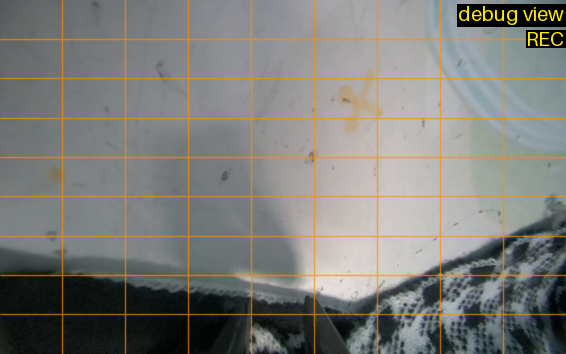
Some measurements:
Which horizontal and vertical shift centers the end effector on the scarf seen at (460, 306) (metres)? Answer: 0.131 right, 0.046 down
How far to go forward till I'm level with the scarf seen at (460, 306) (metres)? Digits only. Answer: 0.028
